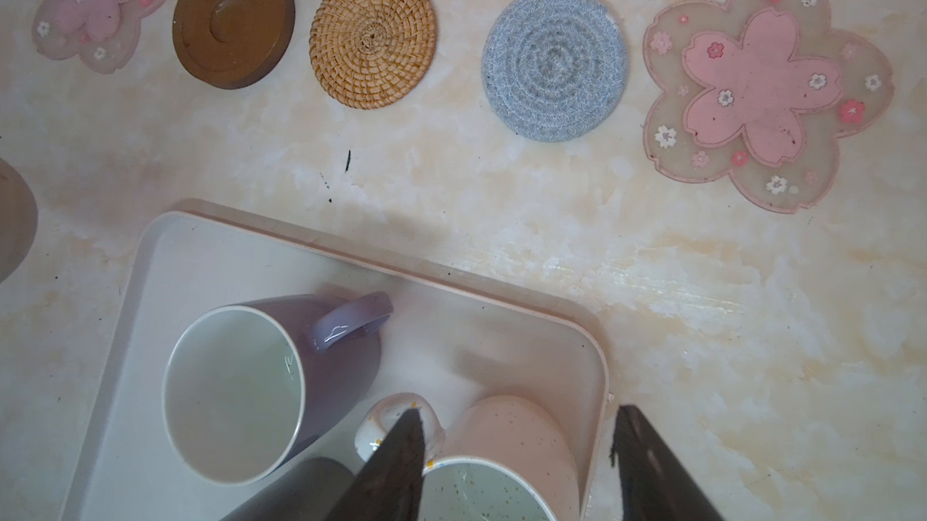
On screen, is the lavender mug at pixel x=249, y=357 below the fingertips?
No.
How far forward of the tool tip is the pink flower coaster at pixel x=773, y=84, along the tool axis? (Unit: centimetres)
I'd say 20.1 centimetres.
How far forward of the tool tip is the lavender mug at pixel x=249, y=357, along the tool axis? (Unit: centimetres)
I'd say 12.6 centimetres.
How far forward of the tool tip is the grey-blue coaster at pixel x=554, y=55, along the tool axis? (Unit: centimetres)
I'd say 23.7 centimetres.
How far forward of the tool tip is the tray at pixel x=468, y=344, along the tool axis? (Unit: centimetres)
I'd say 14.1 centimetres.
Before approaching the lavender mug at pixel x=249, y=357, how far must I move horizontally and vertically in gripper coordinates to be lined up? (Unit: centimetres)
The alignment correction needed for the lavender mug at pixel x=249, y=357 in the gripper's own frame is 17.5 centimetres to the left and 10.9 centimetres down.
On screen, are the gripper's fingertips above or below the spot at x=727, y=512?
The gripper's fingertips appear above the spot at x=727, y=512 in the 2D image.
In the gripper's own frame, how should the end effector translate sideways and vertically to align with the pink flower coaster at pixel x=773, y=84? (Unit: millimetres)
The gripper should go 172 millimetres to the right and 40 millimetres up.
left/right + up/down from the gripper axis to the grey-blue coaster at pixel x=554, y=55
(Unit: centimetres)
Aligning the claw with the grey-blue coaster at pixel x=554, y=55 in gripper coordinates takes 2.9 centimetres to the right and 5.3 centimetres up.
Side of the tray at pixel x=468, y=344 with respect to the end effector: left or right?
Left, judging by the image.
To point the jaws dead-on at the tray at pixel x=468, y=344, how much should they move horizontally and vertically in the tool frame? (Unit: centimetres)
Aligning the claw with the tray at pixel x=468, y=344 in the gripper frame takes 3.2 centimetres to the left and 11.5 centimetres down.
